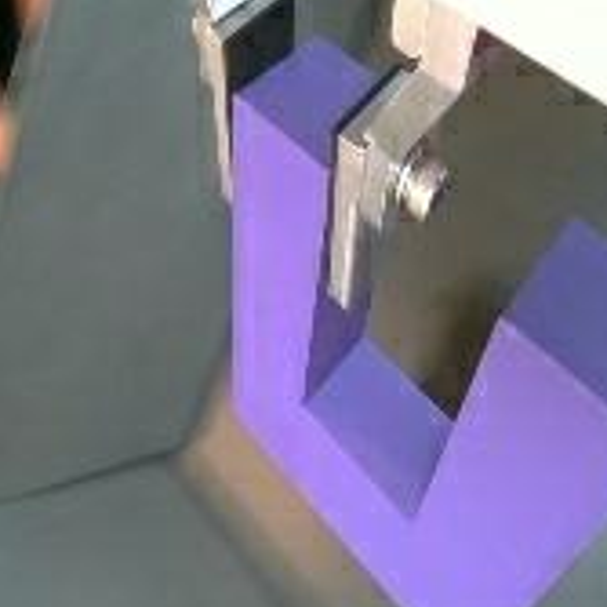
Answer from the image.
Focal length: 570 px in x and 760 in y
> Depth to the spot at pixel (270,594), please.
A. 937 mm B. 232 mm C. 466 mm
C.
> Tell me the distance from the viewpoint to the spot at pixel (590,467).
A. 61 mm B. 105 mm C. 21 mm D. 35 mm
B.
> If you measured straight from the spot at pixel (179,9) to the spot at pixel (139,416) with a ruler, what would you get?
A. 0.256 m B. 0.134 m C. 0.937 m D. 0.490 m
A.
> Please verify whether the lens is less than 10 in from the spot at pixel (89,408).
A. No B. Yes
A.
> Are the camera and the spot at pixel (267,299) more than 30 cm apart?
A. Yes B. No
B.
